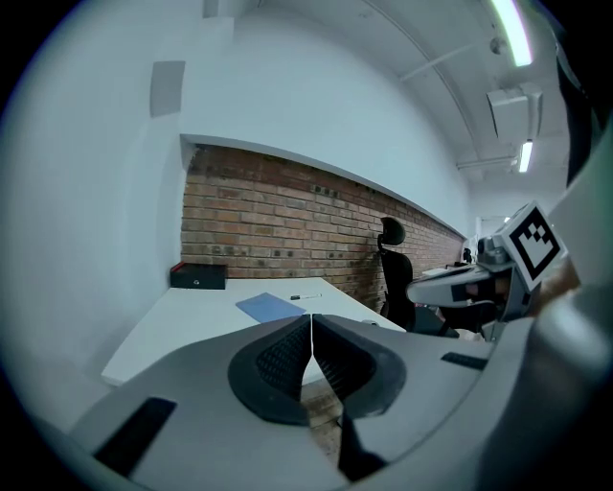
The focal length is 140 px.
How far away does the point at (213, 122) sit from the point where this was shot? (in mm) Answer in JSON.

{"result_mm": 454}

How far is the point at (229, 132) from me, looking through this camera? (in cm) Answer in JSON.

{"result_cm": 49.7}

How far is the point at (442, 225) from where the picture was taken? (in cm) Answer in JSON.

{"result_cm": 192.6}

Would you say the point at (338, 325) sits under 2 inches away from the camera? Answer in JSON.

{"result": false}

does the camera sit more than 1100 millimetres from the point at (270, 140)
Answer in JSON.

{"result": false}

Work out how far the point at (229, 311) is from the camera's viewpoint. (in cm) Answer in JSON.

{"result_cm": 42.3}

